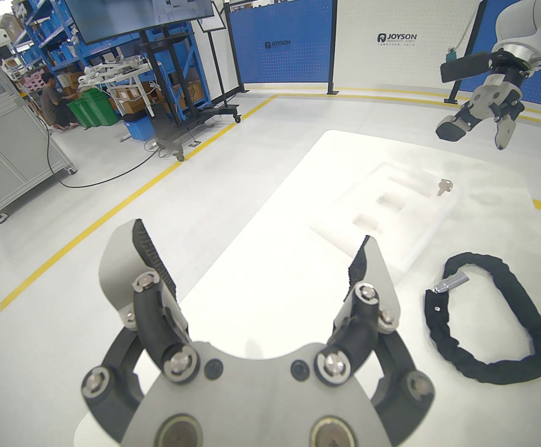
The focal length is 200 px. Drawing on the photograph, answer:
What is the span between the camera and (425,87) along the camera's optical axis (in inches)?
91.40

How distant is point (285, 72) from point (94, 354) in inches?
150.90

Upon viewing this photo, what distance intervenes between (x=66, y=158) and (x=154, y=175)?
1.301 metres

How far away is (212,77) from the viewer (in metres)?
2.931

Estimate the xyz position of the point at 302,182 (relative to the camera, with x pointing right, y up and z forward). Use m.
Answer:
(0.121, 0.122, 0.557)

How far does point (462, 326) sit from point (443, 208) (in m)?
0.228

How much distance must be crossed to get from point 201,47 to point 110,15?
1.609m

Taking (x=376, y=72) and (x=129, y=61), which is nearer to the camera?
(x=129, y=61)

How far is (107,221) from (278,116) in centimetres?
220.1

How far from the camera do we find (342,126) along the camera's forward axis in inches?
83.12

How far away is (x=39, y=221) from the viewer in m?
1.740

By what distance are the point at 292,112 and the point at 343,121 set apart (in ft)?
2.278

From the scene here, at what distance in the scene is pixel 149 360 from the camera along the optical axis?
30.6cm

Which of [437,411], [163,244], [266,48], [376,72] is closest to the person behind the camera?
[437,411]

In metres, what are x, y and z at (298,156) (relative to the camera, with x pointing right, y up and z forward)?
(0.364, 0.640, 1.825)

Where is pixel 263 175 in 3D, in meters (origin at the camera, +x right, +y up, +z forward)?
(0.043, 0.437, 1.700)

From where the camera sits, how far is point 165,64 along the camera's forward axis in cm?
217.3

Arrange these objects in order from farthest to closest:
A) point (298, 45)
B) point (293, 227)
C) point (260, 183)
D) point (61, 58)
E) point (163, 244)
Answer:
point (61, 58) > point (298, 45) > point (260, 183) > point (163, 244) > point (293, 227)

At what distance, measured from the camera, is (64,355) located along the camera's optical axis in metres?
0.918

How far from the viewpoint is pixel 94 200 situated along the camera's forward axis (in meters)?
1.828

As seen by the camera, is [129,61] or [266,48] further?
[266,48]

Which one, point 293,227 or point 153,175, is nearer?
point 293,227

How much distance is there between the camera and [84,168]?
235.9 centimetres
